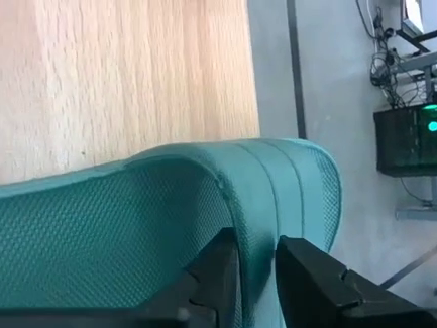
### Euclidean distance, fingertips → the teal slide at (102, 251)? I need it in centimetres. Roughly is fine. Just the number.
5

